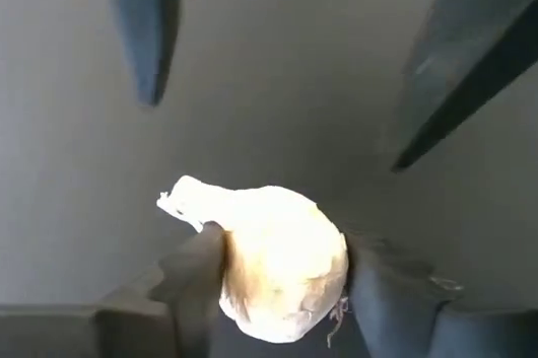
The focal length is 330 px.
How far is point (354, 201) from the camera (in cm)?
12.3
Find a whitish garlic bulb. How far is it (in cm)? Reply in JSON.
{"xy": [287, 253], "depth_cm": 8.0}
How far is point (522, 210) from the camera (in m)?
0.119
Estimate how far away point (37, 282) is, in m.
0.123
